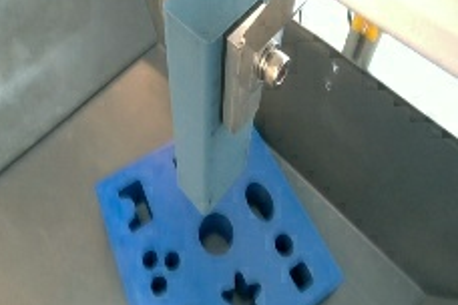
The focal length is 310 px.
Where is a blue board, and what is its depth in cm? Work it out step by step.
Location: (221, 285)
Endpoints: (129, 302), (298, 205)
Size in pixels = √((298 − 129)² + (302 − 205)²) = 195 px
True size ≈ 22.3 cm
Depth = focal length × true size / size in pixels = 310 × 22.3 / 195 = 35.5 cm
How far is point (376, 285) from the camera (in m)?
0.402
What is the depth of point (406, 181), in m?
0.365
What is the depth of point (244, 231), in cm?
38.4
